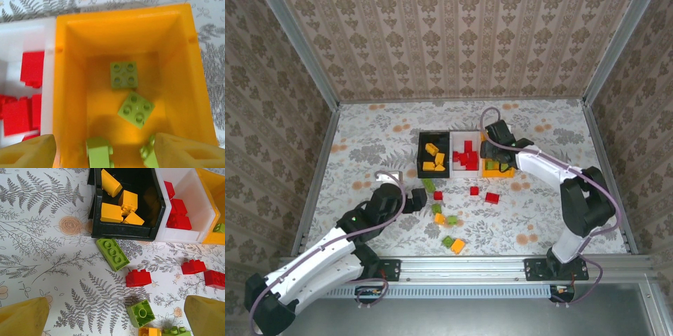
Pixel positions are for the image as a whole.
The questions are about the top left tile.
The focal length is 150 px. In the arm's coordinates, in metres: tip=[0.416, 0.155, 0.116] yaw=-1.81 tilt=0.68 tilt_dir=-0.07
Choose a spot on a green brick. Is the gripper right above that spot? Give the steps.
Green brick: at (99, 157)
Where the gripper would land: (114, 129)
Offset right in the image ~ -0.013 m
Offset up in the image ~ -0.023 m
Image right, in the arm's axes = (cos(yaw), sin(yaw)) = (cos(-1.81), sin(-1.81)) = (-0.237, -0.972)
Image up, in the arm's axes = (-sin(yaw), cos(yaw)) = (0.972, -0.237)
Move = offset right * image right + offset up * image up = -0.013 * (-0.237, -0.972) + (-0.023) * (0.972, -0.237) = (-0.019, 0.018) m
Goal = tip + move = (0.416, 0.155) + (-0.019, 0.018) = (0.397, 0.173) m
Distance to move = sqrt((-0.019)**2 + 0.018**2) = 0.026 m
Lined up (within 0.02 m)? 0.026 >= 0.02, so no
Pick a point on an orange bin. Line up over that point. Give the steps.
Orange bin: at (75, 87)
Where the gripper would land: (114, 129)
Offset right in the image ~ -0.035 m
Offset up in the image ~ 0.045 m
Image right, in the arm's axes = (cos(yaw), sin(yaw)) = (cos(-1.81), sin(-1.81)) = (-0.237, -0.972)
Image up, in the arm's axes = (-sin(yaw), cos(yaw)) = (0.972, -0.237)
Move = offset right * image right + offset up * image up = -0.035 * (-0.237, -0.972) + 0.045 * (0.972, -0.237) = (0.052, 0.023) m
Goal = tip + move = (0.416, 0.155) + (0.052, 0.023) = (0.468, 0.178) m
Distance to move = sqrt(0.052**2 + 0.023**2) = 0.057 m
Lined up to begin with (within 0.02 m)? 0.057 >= 0.02, so no
